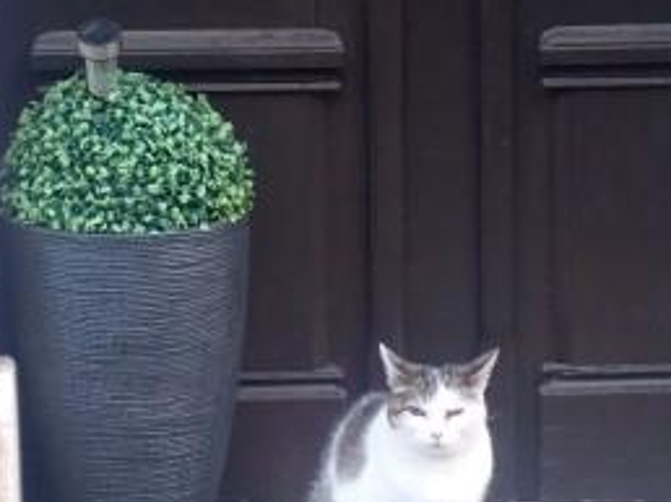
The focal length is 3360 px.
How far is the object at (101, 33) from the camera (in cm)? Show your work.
Opposite edges: (77, 31), (121, 31)
Physical span ~ 5.4 cm
Apparent span = 121 - 77 = 44 px
Distance from the camera = focal length * physical span / apparent span = 3360 * 5.4 / 44 = 412.4 cm
